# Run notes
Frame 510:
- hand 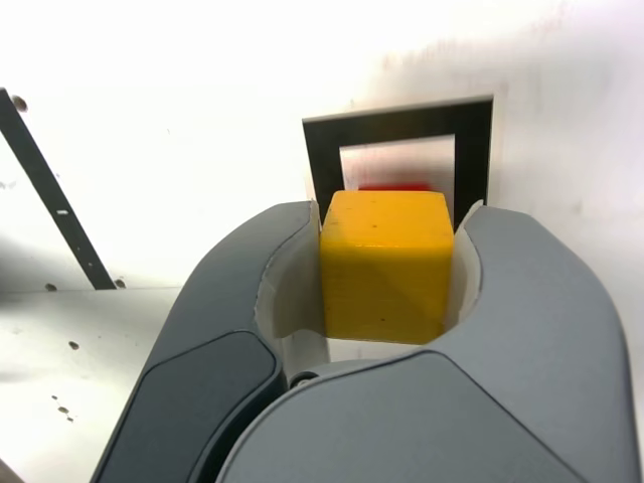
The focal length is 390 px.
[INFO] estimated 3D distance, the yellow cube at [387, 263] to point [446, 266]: 17 millimeters
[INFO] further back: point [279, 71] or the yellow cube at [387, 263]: Point [279, 71]
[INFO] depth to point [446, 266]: 112 millimeters
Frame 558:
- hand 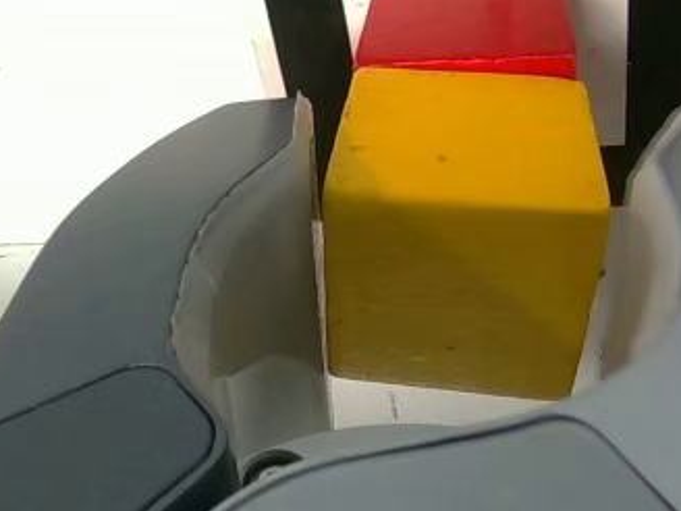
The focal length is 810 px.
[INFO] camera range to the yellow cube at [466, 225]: 116 millimeters
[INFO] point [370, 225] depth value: 118 millimeters
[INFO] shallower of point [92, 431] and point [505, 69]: Point [92, 431]
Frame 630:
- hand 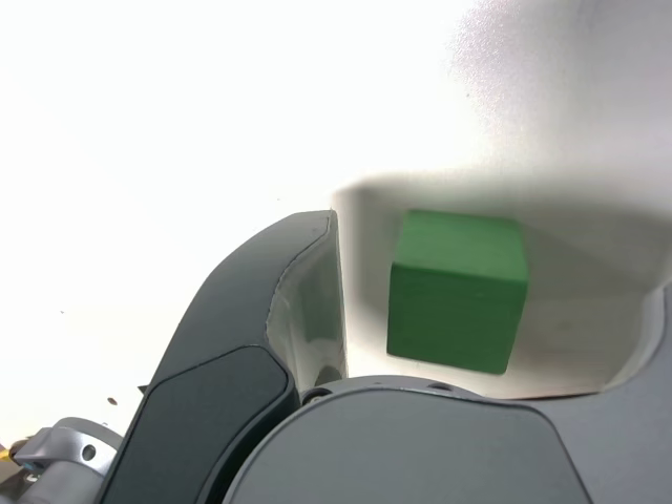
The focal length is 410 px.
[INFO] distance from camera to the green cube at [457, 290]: 124 millimeters
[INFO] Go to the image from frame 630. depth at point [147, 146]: 178 millimeters
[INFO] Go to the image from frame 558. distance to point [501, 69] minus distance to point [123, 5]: -45 millimeters
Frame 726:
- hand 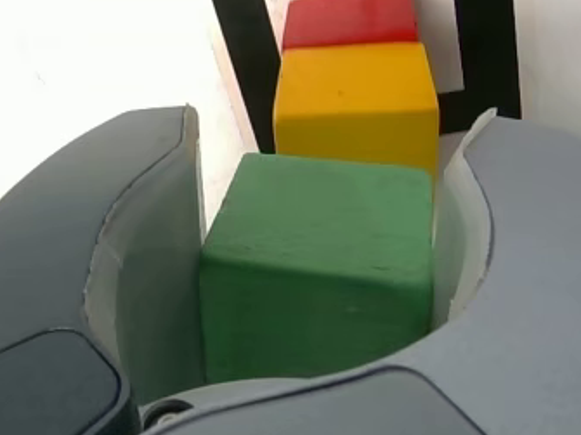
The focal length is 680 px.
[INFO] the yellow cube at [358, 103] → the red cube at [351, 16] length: 52 millimeters
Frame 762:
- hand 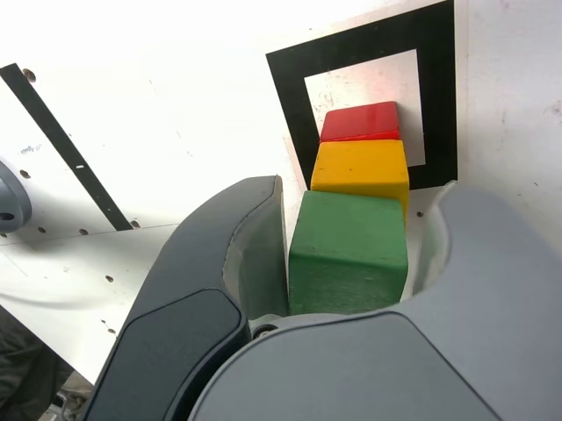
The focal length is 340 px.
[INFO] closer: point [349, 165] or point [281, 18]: Point [349, 165]
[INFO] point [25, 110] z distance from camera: 255 millimeters
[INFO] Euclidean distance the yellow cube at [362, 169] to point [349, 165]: 7 millimeters
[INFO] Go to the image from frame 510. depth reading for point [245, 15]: 189 millimeters
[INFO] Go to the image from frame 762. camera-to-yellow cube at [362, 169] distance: 149 millimeters
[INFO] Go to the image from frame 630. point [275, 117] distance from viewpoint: 154 millimeters
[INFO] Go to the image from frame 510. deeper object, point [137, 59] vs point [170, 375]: Point [137, 59]
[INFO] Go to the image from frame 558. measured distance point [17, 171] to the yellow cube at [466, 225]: 157 millimeters
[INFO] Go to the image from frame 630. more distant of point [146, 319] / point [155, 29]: Point [146, 319]
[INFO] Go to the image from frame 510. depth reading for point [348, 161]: 221 millimeters
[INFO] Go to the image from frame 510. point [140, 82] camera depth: 214 millimeters
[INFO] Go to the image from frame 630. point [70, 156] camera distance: 194 millimeters
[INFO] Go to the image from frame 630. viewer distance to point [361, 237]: 171 millimeters
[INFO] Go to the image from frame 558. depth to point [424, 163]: 122 millimeters
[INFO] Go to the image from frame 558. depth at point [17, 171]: 226 millimeters
